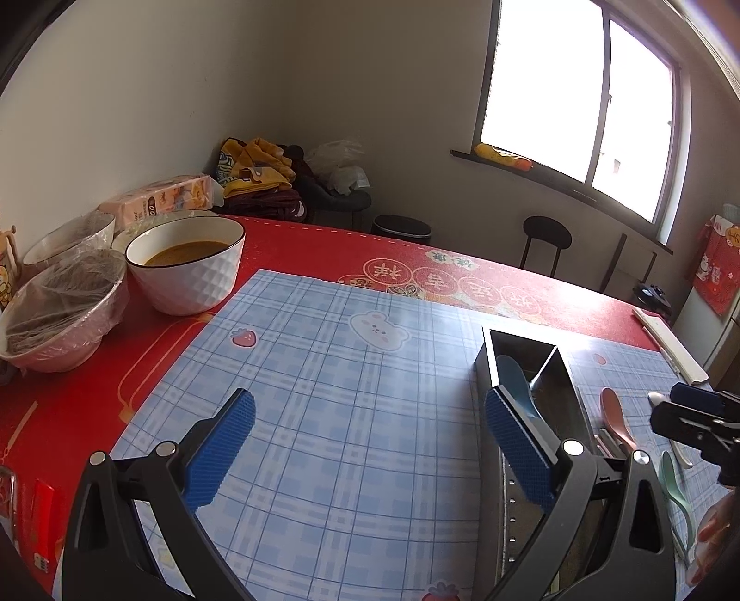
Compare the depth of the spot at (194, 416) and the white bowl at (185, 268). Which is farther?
The white bowl at (185, 268).

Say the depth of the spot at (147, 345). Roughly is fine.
~22 cm.

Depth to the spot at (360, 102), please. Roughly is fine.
~95 cm.

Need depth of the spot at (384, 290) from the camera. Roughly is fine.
~37 cm.

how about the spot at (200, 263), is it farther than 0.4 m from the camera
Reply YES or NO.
NO.

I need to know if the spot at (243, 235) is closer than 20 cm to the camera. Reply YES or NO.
NO.

